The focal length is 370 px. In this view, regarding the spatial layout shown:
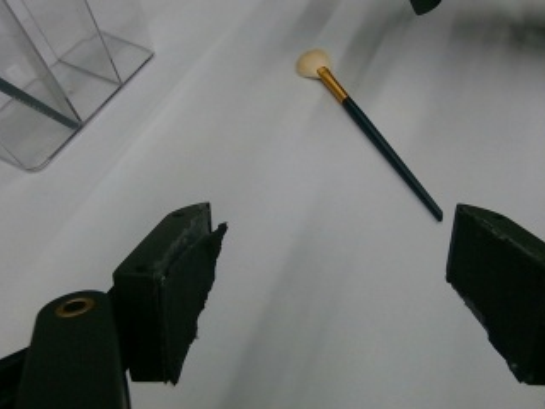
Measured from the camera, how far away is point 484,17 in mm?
324

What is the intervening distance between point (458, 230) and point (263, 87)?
0.21 meters

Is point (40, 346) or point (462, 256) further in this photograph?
point (462, 256)

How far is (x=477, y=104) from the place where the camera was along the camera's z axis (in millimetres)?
270

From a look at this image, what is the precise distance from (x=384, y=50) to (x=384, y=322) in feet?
0.72

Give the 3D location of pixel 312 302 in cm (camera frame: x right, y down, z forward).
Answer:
(2.2, 5.3, 19.7)

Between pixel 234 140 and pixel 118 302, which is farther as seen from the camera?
pixel 234 140

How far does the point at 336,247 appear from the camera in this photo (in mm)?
212

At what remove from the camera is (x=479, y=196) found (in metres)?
0.23

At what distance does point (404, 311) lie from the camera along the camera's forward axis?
7.67 inches

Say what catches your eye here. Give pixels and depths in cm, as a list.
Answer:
- organizer (33, 84): 21.1 cm
- brush (370, 128): 24.8 cm

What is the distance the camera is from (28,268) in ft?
0.68

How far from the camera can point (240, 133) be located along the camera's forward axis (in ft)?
0.83

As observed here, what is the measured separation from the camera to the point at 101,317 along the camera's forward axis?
0.214 ft

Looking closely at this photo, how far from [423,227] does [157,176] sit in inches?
6.58

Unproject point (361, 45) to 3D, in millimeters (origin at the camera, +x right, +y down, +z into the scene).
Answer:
(74, -132, 300)

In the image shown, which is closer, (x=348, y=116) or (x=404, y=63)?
(x=348, y=116)

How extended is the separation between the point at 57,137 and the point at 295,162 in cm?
15.5
